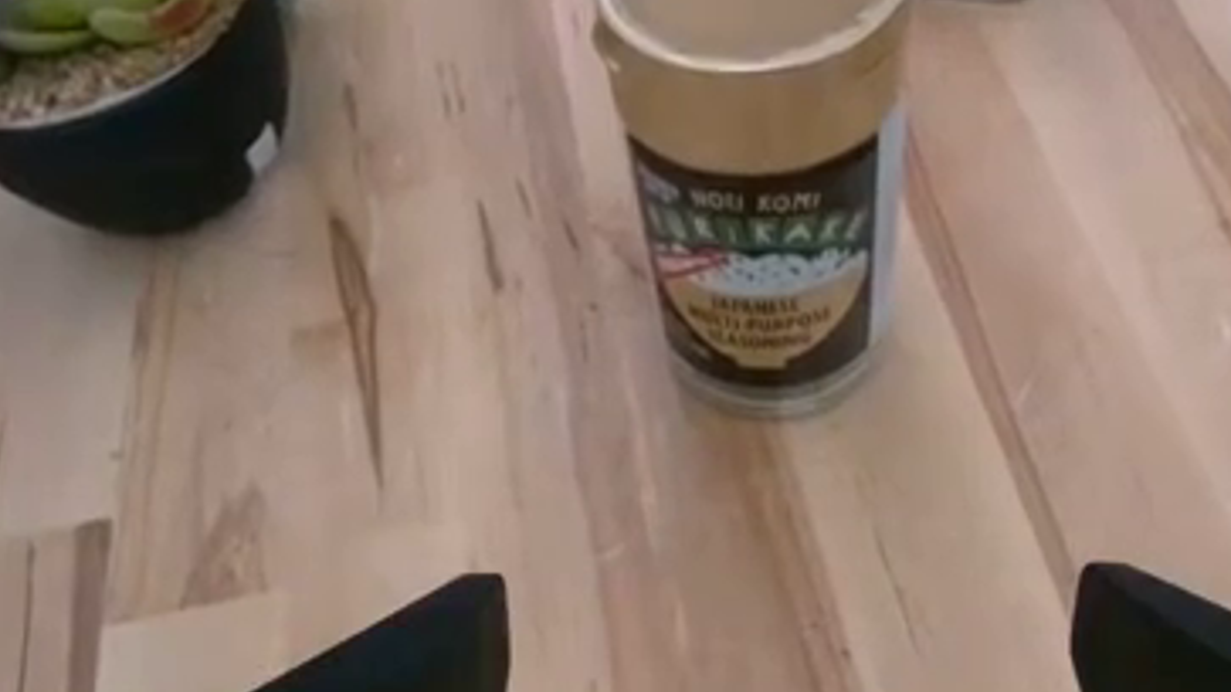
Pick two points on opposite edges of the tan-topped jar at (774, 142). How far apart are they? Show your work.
Actual size: about 5.4 cm
Endpoints: (630, 136), (901, 149)
Size in the image = sqrt((901 - 630)^2 + (149 - 136)^2) = 271 px
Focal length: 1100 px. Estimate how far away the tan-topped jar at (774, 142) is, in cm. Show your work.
Distance = focal length * actual size / size in the image = 1100 * 5.4 / 271 = 21.9 cm
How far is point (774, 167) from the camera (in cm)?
20.3
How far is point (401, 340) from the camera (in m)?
0.303
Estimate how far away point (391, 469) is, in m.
0.281
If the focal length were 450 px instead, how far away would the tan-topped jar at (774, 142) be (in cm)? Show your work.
Distance = focal length * actual size / size in the image = 450 * 5.4 / 271 = 9.0 cm
